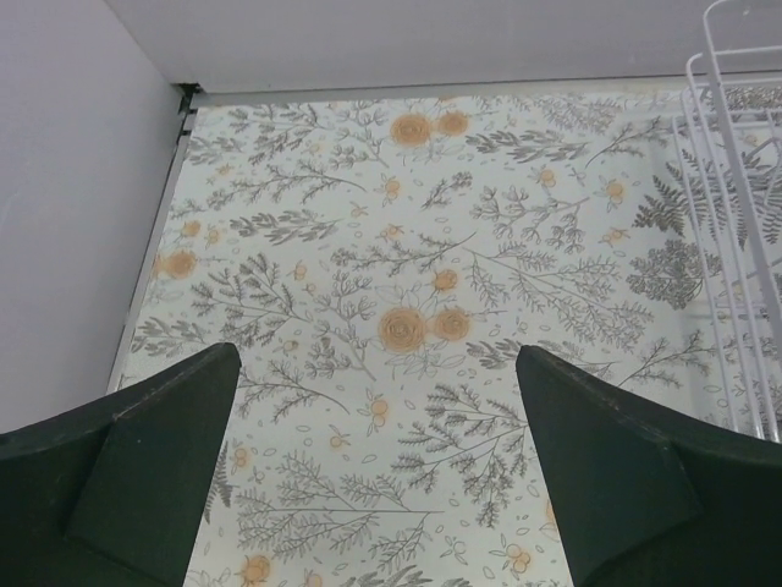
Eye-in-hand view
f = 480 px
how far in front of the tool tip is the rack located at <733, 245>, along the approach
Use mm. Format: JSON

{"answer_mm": 184}

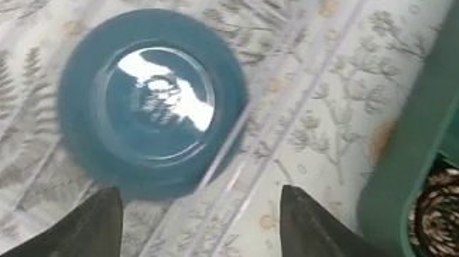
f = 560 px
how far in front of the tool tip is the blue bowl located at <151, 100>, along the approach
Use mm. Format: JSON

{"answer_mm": 122}

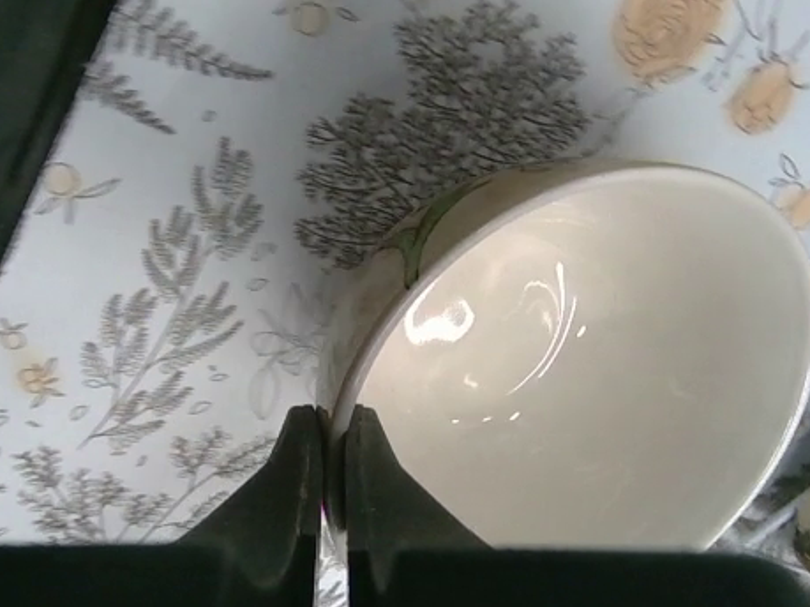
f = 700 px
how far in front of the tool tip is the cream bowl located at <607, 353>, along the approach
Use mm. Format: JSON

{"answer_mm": 35}

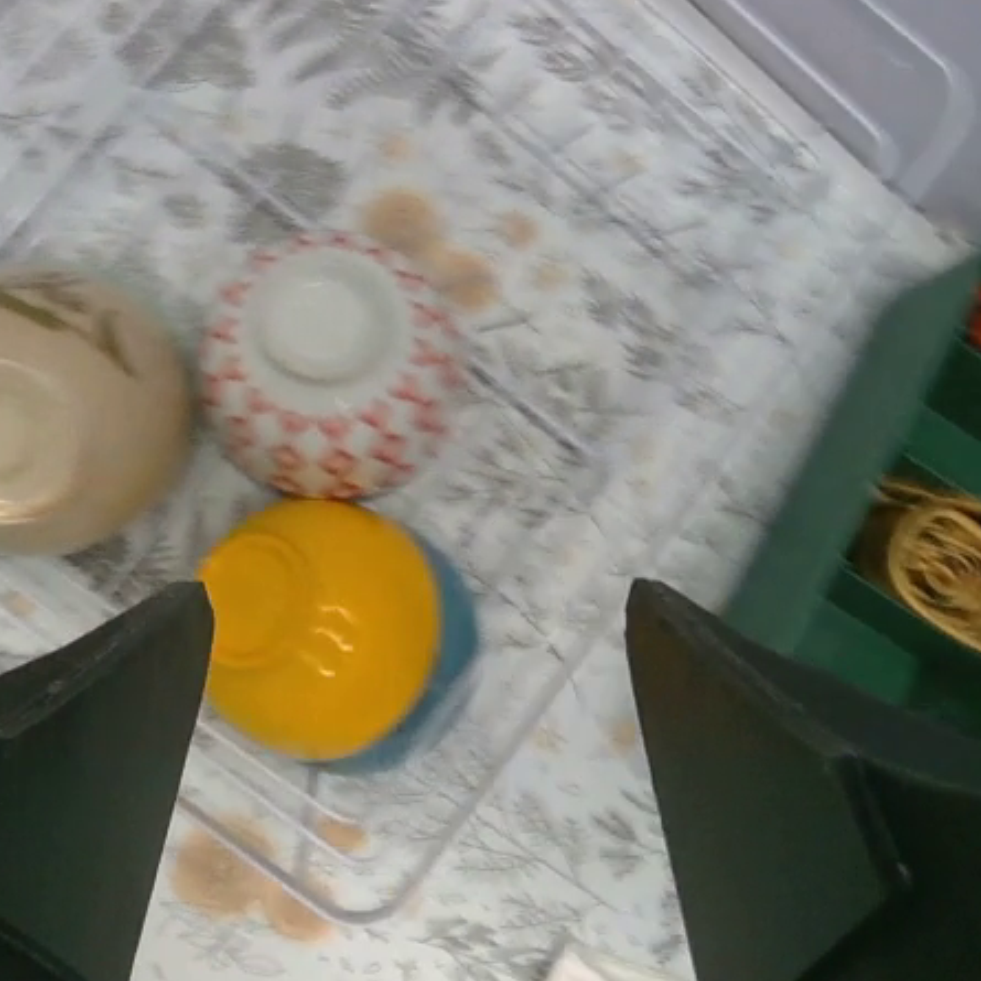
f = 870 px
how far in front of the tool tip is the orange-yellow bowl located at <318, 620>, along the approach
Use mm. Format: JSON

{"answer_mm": 89}

